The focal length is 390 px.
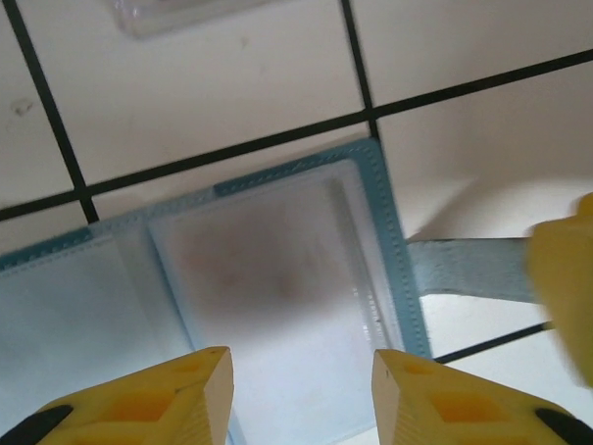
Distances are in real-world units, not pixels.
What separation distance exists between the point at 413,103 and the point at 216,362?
0.106 m

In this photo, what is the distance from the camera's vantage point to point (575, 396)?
6.52 inches

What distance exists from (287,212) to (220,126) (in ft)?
0.118

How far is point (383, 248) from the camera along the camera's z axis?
0.449 ft

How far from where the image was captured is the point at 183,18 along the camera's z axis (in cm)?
12.1

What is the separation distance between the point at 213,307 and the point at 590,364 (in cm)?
10.0

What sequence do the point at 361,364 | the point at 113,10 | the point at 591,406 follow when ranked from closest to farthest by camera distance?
the point at 113,10, the point at 361,364, the point at 591,406

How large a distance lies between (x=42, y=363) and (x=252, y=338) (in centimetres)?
6.8

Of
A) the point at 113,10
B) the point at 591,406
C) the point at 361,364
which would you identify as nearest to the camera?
the point at 113,10

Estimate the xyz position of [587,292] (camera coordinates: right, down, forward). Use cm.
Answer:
(5.7, 1.4, 7.5)

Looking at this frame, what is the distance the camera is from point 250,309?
13.0cm

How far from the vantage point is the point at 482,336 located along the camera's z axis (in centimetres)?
15.5

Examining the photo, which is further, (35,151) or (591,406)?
(591,406)

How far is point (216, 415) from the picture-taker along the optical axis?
0.079 metres

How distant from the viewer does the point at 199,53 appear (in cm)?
12.4

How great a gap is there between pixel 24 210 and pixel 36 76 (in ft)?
0.139

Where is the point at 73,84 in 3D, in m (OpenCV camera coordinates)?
(-0.070, -0.043, 0.121)

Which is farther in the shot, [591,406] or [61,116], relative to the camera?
[591,406]

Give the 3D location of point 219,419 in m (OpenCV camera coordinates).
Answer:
(-0.016, 0.041, 0.081)

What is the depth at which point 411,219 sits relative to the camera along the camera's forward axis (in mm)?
142

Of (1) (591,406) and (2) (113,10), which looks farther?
(1) (591,406)

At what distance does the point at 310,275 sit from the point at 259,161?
0.139ft

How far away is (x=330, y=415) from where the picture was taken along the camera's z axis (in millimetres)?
141
